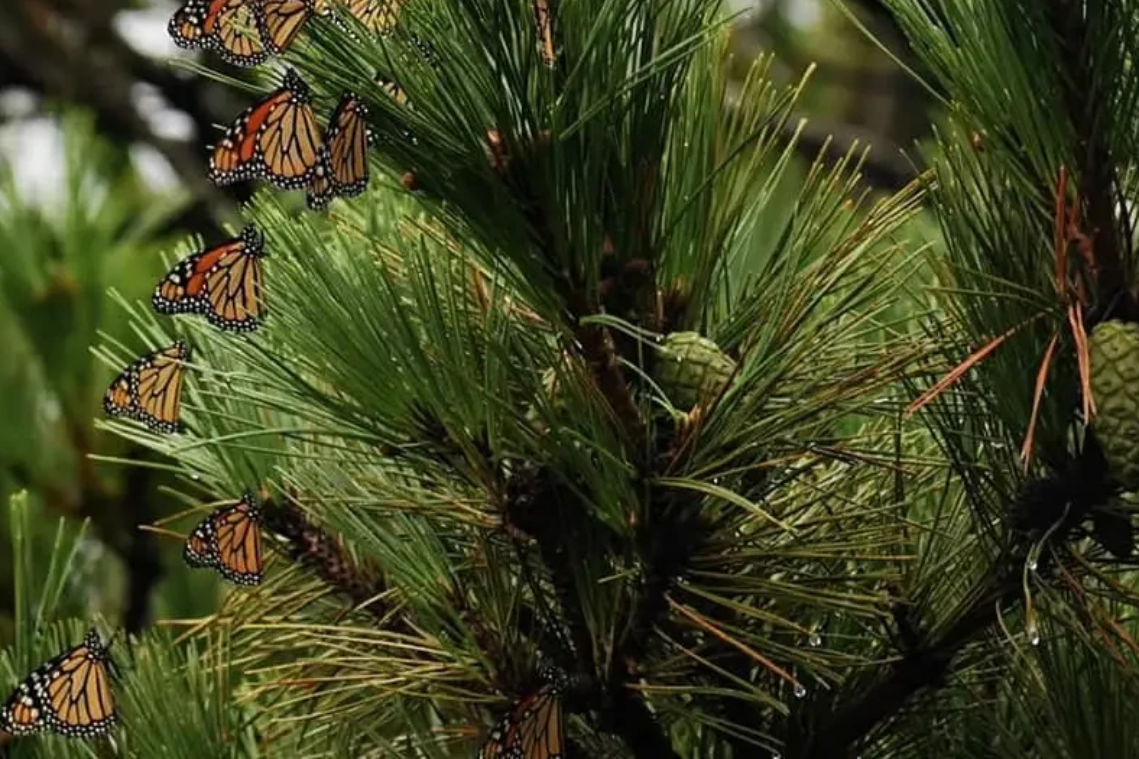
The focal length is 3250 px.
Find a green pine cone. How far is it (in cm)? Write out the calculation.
Pixel: (1125, 396)
Edge pixels: (1120, 321), (1128, 487)
Size in the image = sqrt((1128 - 1120)^2 + (487 - 321)^2) = 166 px
Actual size ≈ 6.3 cm
Depth = focal length * actual size / size in the image = 3250 * 6.3 / 166 = 123.3 cm
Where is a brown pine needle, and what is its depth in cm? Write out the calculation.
Pixel: (1038, 399)
Edge pixels: (1024, 466), (1055, 330)
Size in the image = sqrt((1055 - 1024)^2 + (466 - 330)^2) = 139 px
Actual size ≈ 5.4 cm
Depth = focal length * actual size / size in the image = 3250 * 5.4 / 139 = 126.3 cm
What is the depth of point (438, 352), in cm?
131.6
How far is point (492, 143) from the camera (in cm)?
130.4
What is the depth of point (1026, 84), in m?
1.294
